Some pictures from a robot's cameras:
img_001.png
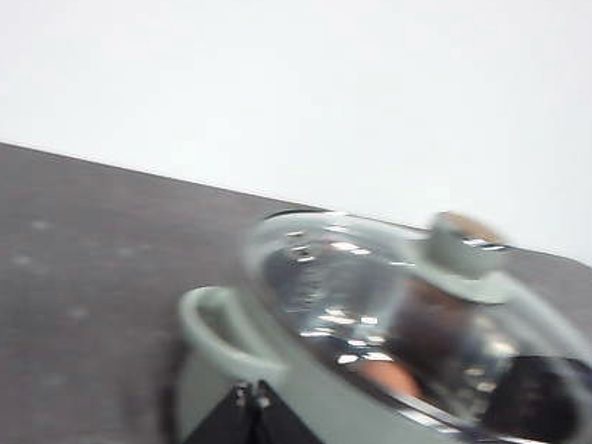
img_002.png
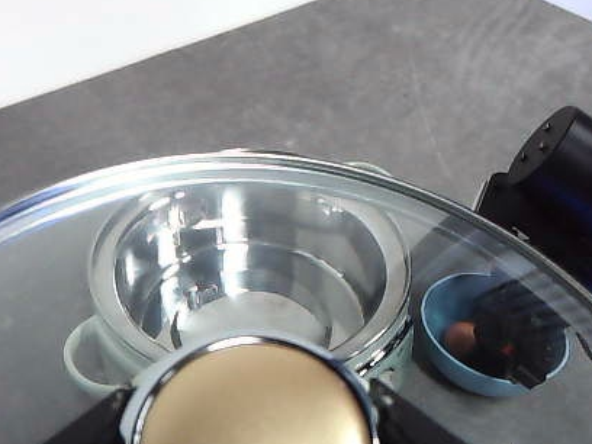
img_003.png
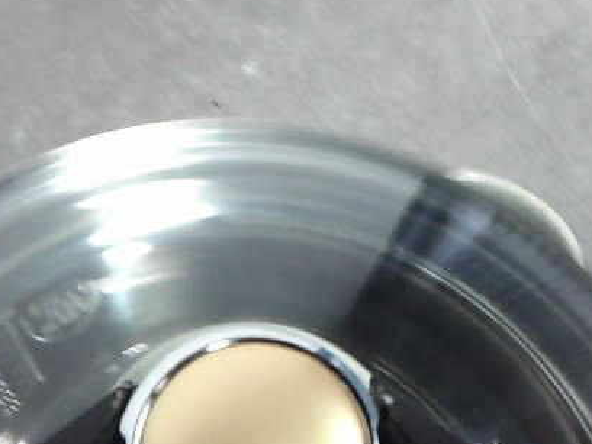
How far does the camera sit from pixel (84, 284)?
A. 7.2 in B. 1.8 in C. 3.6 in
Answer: A. 7.2 in
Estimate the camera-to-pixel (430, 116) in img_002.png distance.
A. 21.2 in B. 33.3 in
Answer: B. 33.3 in
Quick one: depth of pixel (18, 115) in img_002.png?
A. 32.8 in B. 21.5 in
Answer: A. 32.8 in
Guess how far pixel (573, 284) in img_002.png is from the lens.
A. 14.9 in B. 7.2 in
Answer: B. 7.2 in
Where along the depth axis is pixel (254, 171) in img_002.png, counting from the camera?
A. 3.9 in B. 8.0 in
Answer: B. 8.0 in
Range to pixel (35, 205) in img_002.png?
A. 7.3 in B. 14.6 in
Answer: A. 7.3 in
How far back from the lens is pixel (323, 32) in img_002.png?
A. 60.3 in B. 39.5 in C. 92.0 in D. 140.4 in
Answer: B. 39.5 in
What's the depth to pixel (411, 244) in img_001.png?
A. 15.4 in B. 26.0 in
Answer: A. 15.4 in
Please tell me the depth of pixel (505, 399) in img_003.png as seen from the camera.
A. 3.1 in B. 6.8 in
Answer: B. 6.8 in
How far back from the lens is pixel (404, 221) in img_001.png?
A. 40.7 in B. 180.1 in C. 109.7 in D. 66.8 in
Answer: A. 40.7 in
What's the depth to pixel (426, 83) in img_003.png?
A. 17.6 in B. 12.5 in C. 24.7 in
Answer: A. 17.6 in
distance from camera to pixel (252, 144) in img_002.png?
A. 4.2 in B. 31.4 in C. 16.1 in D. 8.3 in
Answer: B. 31.4 in
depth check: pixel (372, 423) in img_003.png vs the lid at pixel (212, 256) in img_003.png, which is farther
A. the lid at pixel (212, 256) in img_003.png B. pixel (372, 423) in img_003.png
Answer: A. the lid at pixel (212, 256) in img_003.png
